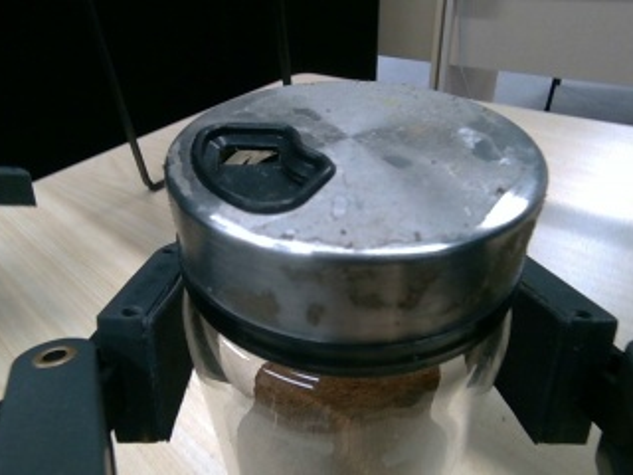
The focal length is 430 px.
(1) Tell me which of the spot at pixel x=394, y=359 and the spot at pixel x=4, y=198 sits nearer to the lens.
Solution: the spot at pixel x=394, y=359
(2) Tell me which of the spot at pixel x=287, y=384 and the spot at pixel x=194, y=97 sits nearer to the lens.
Solution: the spot at pixel x=287, y=384
(3) Tell me which of the spot at pixel x=165, y=238 and the spot at pixel x=224, y=371 sits nearer to the lens.
Solution: the spot at pixel x=224, y=371
(4) how about the spot at pixel x=489, y=155, is it farther than 3 centimeters from the camera
Reply YES or NO.
Solution: YES
(5) Give me the direct distance from the spot at pixel x=394, y=359 to the spot at pixel x=165, y=238. Roughly is fine.
Solution: 30 centimeters
